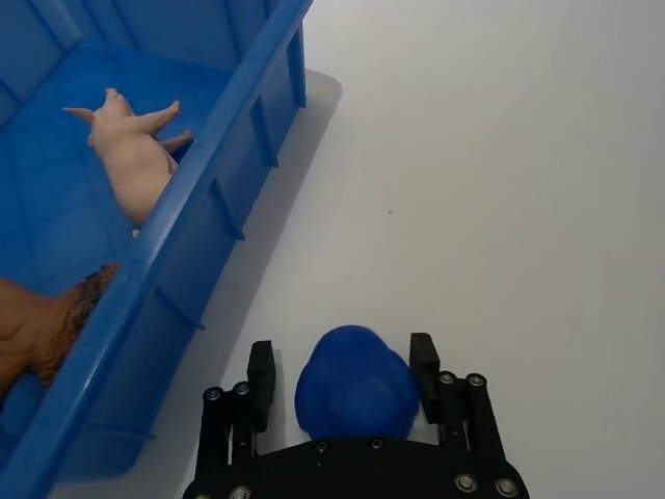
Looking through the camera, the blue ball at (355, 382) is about 14.9 centimeters away.
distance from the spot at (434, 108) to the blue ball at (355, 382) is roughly 17.1 centimeters
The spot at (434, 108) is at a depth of 24.4 centimeters.
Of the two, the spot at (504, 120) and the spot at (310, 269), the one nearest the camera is the spot at (310, 269).
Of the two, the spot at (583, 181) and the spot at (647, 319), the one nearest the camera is the spot at (647, 319).
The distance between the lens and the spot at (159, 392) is 16.5 centimeters.
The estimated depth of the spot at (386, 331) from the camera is 18.4 centimeters.
